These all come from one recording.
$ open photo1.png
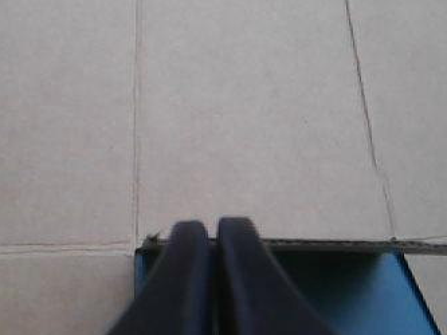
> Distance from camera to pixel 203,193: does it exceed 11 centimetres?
yes
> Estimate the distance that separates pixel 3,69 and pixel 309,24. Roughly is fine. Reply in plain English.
Looks like 14 centimetres.
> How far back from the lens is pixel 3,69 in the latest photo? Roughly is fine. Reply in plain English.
26 centimetres from the camera.
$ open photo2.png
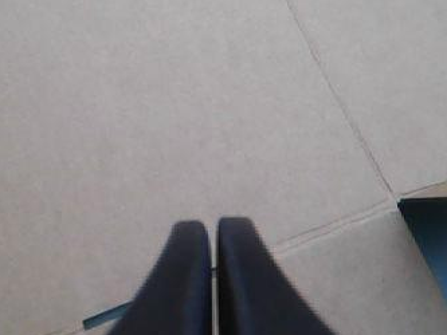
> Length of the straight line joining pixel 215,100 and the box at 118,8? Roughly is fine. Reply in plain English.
It comes to 6 centimetres.
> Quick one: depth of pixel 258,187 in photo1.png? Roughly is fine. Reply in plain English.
26 centimetres, roughly.
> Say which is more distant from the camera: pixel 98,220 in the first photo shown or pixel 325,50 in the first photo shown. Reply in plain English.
The more distant is pixel 325,50 in the first photo shown.
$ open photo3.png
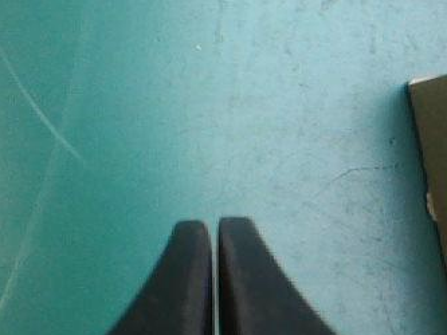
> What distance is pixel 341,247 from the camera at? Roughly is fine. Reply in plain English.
33 centimetres.
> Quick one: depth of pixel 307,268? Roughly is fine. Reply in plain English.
Its depth is about 33 centimetres.
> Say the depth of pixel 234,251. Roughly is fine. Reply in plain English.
Estimated at 10 centimetres.
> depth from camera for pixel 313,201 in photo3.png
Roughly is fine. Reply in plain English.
It's roughly 33 centimetres from the lens.
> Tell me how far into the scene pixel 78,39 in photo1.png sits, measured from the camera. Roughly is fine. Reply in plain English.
27 centimetres, roughly.
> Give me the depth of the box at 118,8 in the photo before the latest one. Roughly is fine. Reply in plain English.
I'd say 27 centimetres.
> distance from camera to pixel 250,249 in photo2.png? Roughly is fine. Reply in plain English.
Estimated at 10 centimetres.
